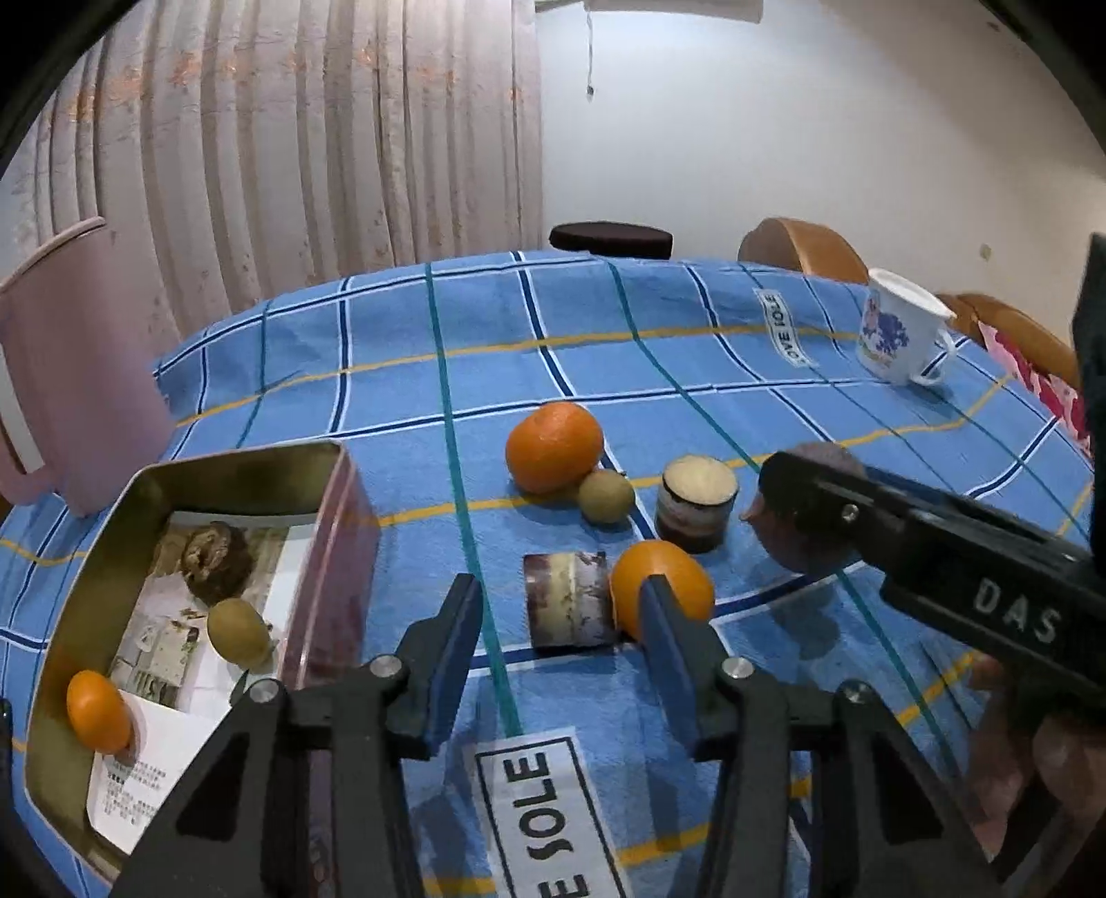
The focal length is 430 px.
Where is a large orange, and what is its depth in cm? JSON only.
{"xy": [553, 445], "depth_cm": 18.2}
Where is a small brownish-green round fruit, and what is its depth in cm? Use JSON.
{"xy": [607, 494], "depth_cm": 17.9}
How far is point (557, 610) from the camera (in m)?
0.128
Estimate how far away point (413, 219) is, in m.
1.269
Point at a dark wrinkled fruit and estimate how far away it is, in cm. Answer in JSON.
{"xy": [210, 558], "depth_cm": 14.2}
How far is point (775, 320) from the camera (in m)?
0.347
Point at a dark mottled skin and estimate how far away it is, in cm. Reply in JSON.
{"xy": [567, 599], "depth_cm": 12.8}
